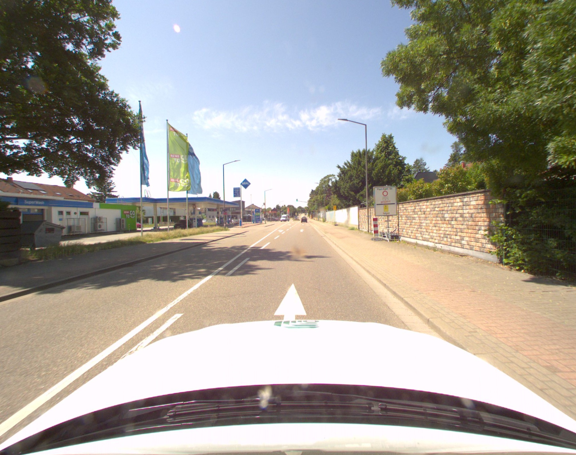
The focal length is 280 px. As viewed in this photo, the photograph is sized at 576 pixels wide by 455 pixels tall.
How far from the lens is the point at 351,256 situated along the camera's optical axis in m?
10.1

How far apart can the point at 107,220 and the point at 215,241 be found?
83.2 ft

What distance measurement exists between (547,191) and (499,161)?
137 cm

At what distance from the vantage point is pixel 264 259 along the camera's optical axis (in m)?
10.1

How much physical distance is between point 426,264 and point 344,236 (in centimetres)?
1184

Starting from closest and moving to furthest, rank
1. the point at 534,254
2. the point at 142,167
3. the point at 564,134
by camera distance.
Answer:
the point at 564,134 < the point at 534,254 < the point at 142,167

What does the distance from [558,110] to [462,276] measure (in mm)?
3861

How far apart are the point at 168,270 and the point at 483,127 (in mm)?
8621

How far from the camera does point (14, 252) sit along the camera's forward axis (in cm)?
995

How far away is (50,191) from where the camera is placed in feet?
211

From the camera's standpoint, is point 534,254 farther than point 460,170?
No

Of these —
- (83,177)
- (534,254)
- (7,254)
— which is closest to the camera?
(534,254)

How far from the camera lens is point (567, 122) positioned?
330 centimetres

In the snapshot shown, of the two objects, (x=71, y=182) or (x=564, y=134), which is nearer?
(x=564, y=134)

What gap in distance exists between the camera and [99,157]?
53.7ft

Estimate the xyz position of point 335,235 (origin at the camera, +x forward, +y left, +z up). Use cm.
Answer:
(2089, -358, -57)

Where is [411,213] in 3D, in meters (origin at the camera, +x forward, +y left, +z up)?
(13.80, -6.21, 0.69)

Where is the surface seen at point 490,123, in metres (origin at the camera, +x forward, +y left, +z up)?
(4.76, -3.57, 1.82)

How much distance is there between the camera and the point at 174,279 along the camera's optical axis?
7.32m

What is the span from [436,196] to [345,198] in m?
20.1

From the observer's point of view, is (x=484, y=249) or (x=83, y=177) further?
(x=83, y=177)

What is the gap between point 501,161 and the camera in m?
5.59

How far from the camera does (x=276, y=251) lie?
12.2 metres
